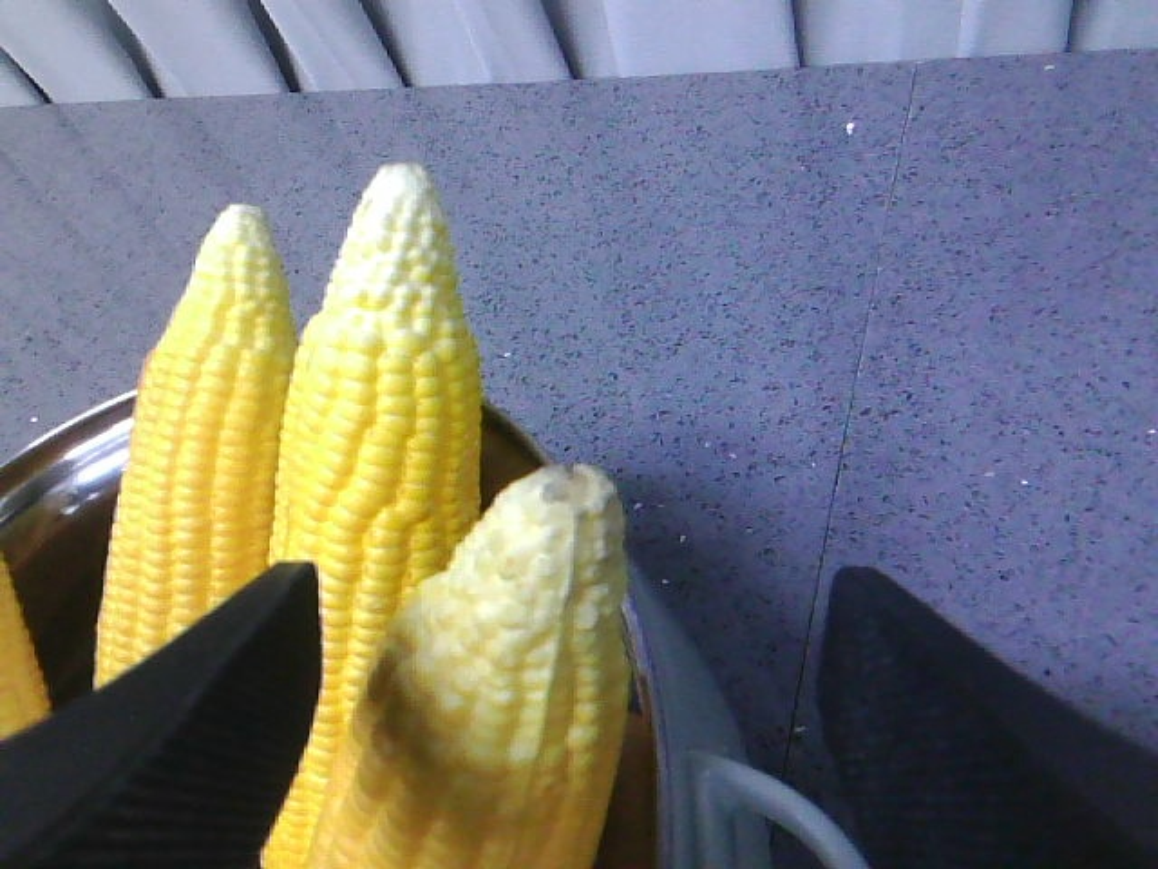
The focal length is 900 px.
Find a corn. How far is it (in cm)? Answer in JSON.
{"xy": [476, 764], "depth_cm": 12.9}
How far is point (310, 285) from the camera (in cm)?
49.7
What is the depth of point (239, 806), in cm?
9.3
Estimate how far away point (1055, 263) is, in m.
0.369
